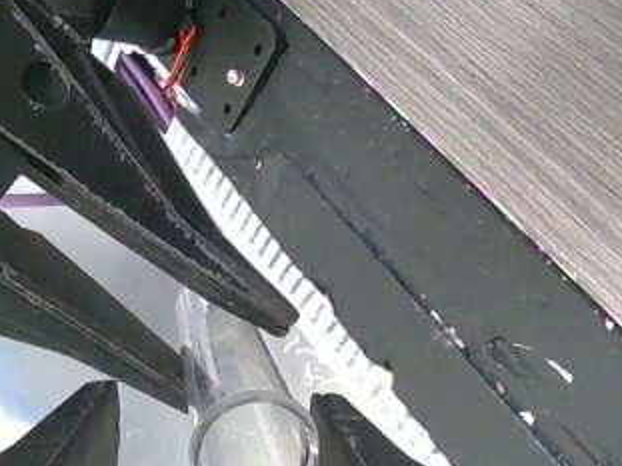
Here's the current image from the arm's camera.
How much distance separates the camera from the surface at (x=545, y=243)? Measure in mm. 354 mm from the camera.
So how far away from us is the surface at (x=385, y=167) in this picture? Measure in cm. 41.0 cm from the camera.
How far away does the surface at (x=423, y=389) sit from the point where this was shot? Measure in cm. About 39.4 cm from the camera.
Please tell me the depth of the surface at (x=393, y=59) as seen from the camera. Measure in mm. Its depth is about 407 mm.
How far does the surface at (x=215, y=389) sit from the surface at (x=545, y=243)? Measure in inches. Around 9.5 in.
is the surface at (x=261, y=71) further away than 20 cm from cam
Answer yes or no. Yes.
